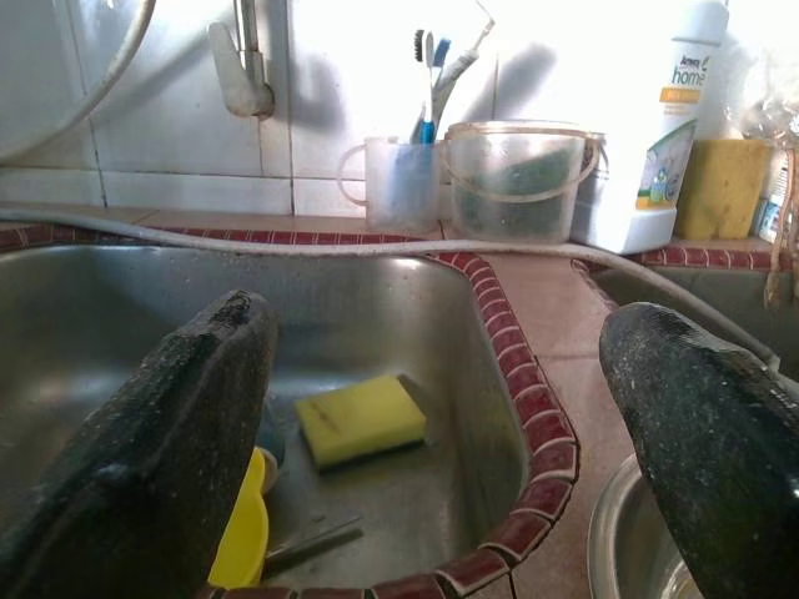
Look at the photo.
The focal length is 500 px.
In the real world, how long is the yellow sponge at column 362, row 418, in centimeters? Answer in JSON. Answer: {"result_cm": 9.2}
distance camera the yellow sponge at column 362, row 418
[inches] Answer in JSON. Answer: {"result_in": 16.2}
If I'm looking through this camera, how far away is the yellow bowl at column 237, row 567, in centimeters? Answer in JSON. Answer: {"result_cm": 24.1}
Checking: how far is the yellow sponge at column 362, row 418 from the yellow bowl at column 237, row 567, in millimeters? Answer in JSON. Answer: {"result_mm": 179}
